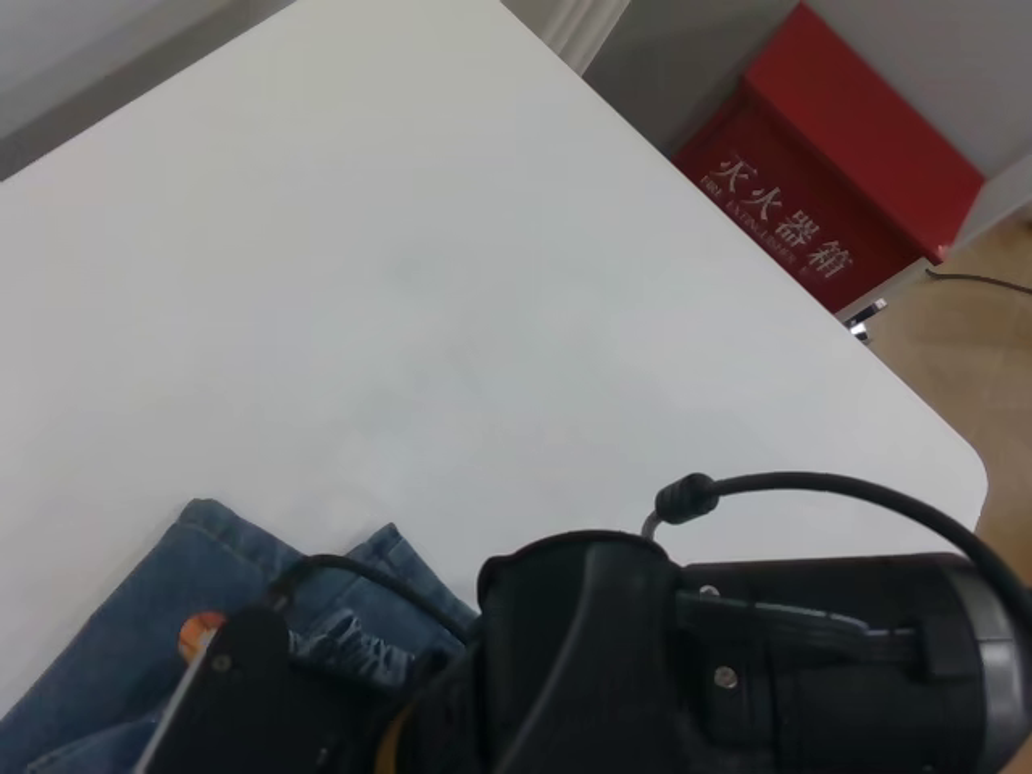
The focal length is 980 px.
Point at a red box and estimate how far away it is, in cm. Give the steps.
Location: (829, 170)
Edges: (740, 84), (921, 257)
Size in the image = sqrt((921 - 740)^2 + (257 - 84)^2) = 250 px
True size: about 33.7 cm
Distance = focal length * true size / size in the image = 980 * 33.7 / 250 = 132.1 cm
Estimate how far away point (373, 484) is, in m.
0.546
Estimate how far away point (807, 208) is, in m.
1.412
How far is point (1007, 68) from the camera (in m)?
1.304
